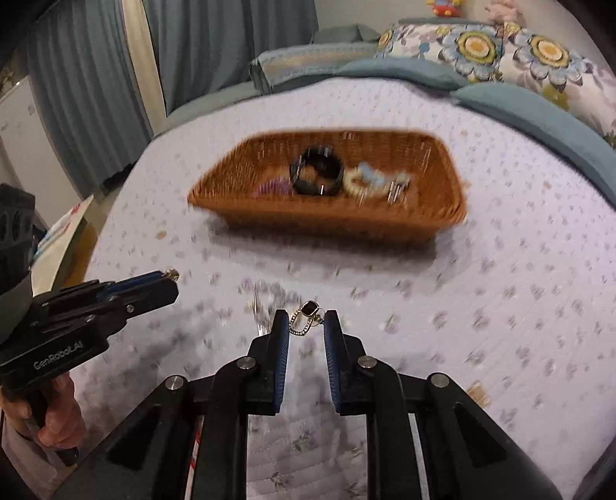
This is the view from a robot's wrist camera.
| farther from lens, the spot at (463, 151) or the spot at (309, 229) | spot at (463, 151) |
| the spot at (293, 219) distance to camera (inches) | 9 |
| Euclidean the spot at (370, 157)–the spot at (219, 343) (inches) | 11 |
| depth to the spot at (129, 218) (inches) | 14 |
